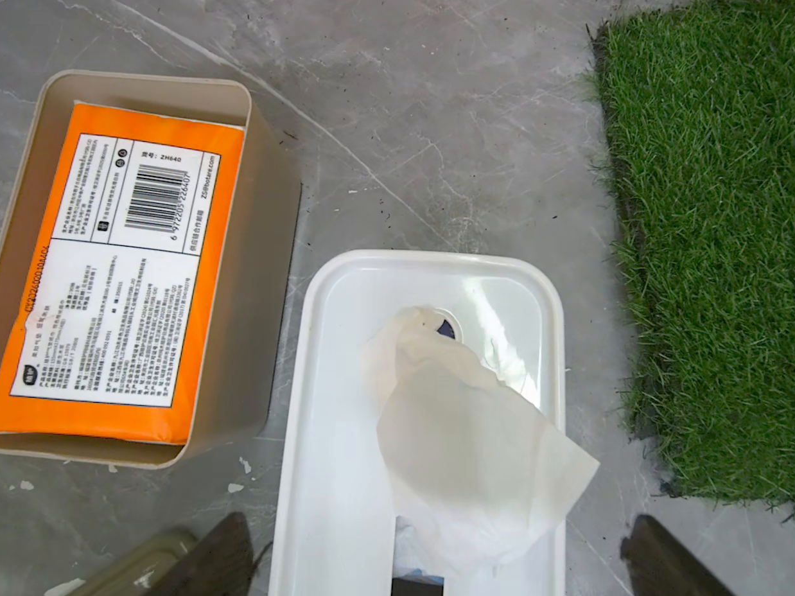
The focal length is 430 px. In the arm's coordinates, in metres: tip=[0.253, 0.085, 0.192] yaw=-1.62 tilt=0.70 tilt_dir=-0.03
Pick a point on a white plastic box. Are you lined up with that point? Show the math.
White plastic box: at (335, 436)
Spot straight below the gripper: (437, 446)
Gap right in the picture ≈ -0.048 m
Gap up in the picture ≈ 0.012 m
Picture right, in the arm's axes = (cos(yaw), sin(yaw)) = (cos(-1.62), sin(-1.62)) = (-0.049, -0.999)
Picture up, in the arm's axes = (-sin(yaw), cos(yaw)) = (0.999, -0.049)
Move = gap right × picture right + gap up × picture up = -0.048 × (-0.049, -0.999) + 0.012 × (0.999, -0.049) = (0.014, 0.047) m
Target = tip + move = (0.253, 0.085) + (0.014, 0.047) = (0.267, 0.132) m
Length of the move = √(0.014² + 0.047²) = 0.049 m
Lined up (within 0.02 m)? 0.049 ≥ 0.02, so no
